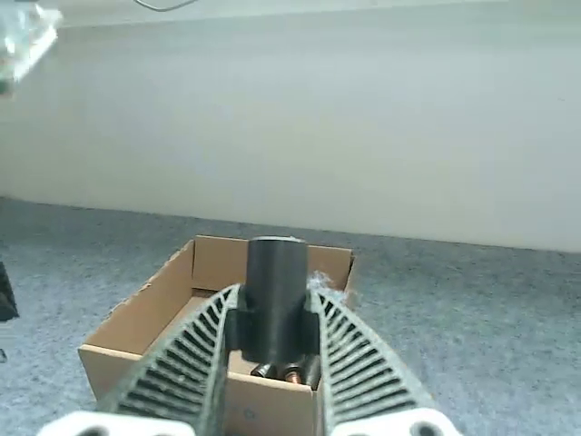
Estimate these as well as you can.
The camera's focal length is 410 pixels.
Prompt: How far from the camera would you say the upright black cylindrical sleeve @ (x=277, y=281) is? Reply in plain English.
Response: The scene depth at the upright black cylindrical sleeve @ (x=277, y=281) is 11.4 cm.

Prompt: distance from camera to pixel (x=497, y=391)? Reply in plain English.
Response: From the lens, pixel (x=497, y=391) is about 27.1 cm away.

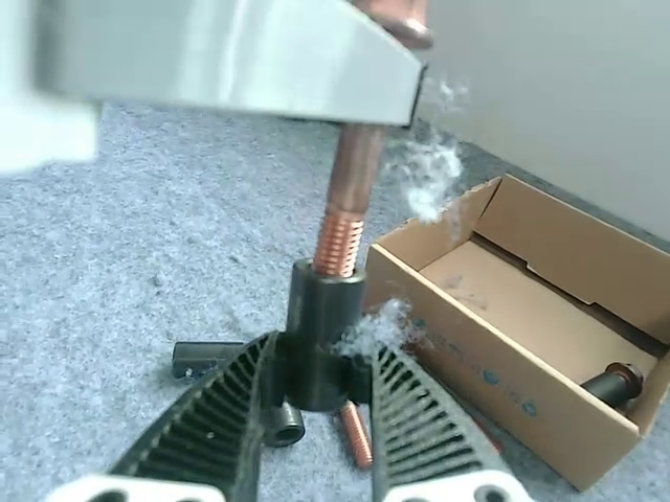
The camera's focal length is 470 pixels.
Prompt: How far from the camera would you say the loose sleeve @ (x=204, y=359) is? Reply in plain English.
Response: The scene depth at the loose sleeve @ (x=204, y=359) is 23.4 cm.

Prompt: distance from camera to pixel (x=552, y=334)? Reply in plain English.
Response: From the lens, pixel (x=552, y=334) is about 30.0 cm away.

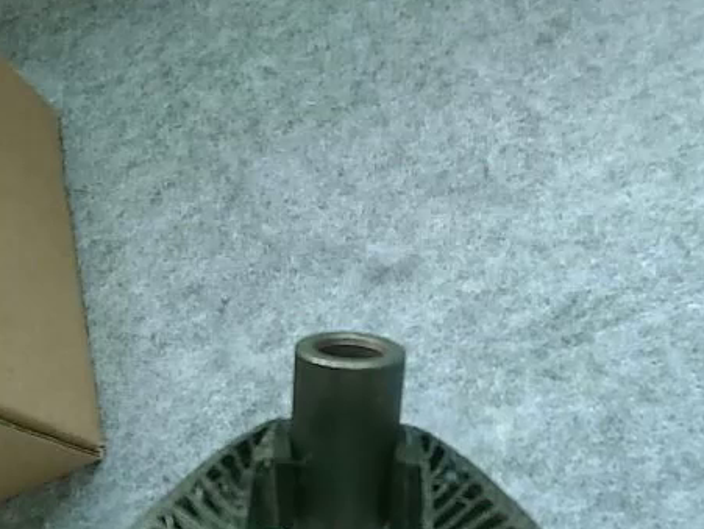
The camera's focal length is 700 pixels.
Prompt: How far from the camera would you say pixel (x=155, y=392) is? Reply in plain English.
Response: The scene depth at pixel (x=155, y=392) is 21.3 cm.

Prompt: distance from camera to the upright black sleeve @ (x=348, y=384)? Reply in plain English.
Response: From the lens, the upright black sleeve @ (x=348, y=384) is about 10.9 cm away.

